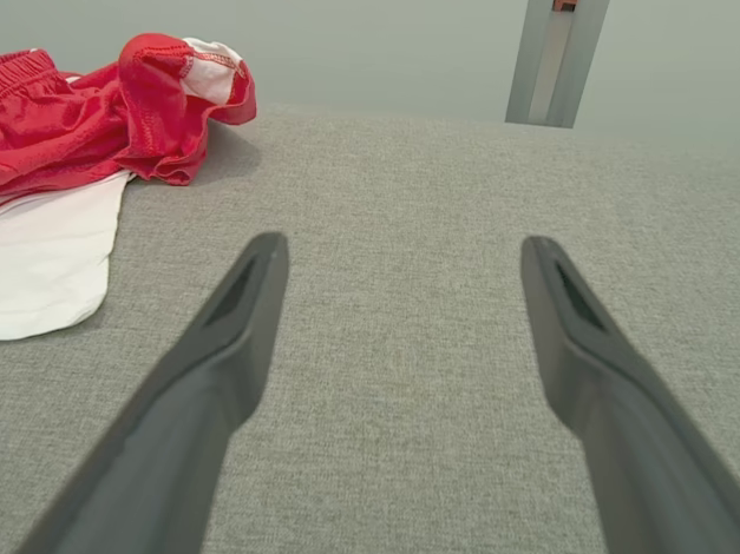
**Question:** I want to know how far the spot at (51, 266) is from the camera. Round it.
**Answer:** Roughly 27 centimeters from the viewpoint.

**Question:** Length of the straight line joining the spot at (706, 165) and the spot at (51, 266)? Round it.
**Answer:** About 44 centimeters apart.

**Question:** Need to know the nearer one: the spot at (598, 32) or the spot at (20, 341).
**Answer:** The spot at (20, 341) is the nearer one.

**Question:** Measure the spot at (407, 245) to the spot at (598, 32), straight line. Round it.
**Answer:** About 56 centimeters, straight-line.

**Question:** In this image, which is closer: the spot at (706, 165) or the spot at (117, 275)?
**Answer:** That would be the spot at (117, 275).

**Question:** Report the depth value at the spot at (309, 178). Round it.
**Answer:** I'd estimate 35 centimeters.

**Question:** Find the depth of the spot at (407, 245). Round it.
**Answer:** Somewhere near 31 centimeters.

